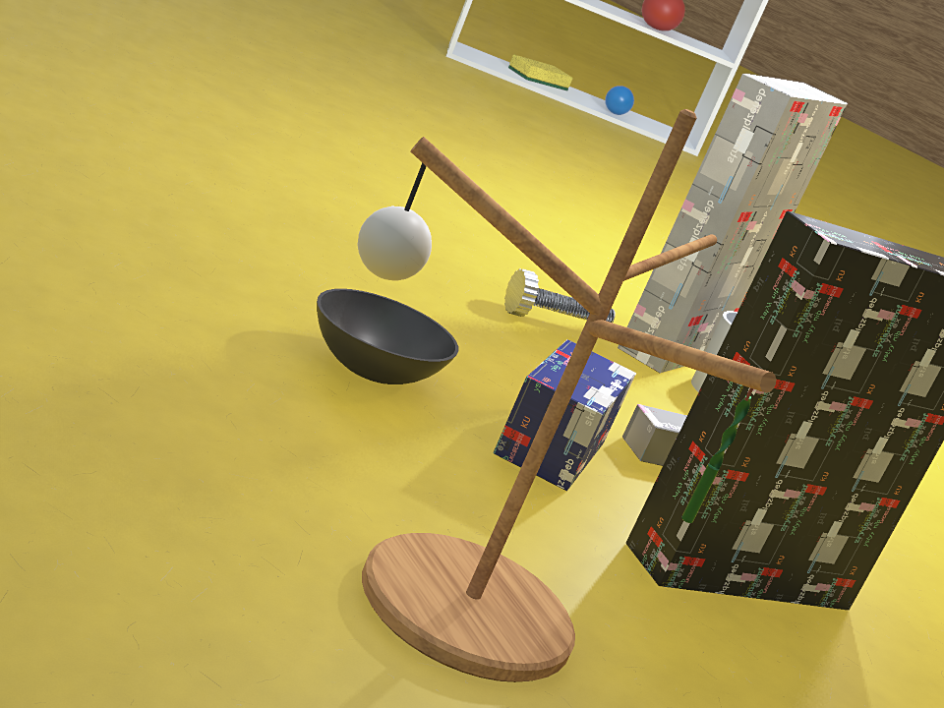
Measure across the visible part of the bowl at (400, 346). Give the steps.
Physical size ~ 11.2 cm
Edge pixels: (318, 316), (446, 364)
Apparent size = sqrt((446 - 318)**2 + (364 - 316)**2) = 137 px
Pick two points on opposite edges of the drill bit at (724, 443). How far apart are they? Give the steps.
Physical size ~ 7.3 cm
Edge pixels: (685, 521), (746, 401)
Apparent size = sqrt((746 - 685)**2 + (521 - 401)**2) = 135 px
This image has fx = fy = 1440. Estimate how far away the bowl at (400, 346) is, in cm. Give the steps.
Depth = focal length * physical size / apparent size = 1440 * 11.2 / 137 = 117.7 cm
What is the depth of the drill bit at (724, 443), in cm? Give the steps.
Depth = focal length * physical size / apparent size = 1440 * 7.3 / 135 = 77.9 cm
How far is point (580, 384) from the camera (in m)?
1.156
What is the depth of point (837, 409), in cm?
102.9
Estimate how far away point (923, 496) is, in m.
1.465
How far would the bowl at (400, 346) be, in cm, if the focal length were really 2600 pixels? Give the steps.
Depth = focal length * physical size / apparent size = 2600 * 11.2 / 137 = 212.6 cm
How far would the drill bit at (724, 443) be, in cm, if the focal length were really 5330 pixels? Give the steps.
Depth = focal length * physical size / apparent size = 5330 * 7.3 / 135 = 288.2 cm
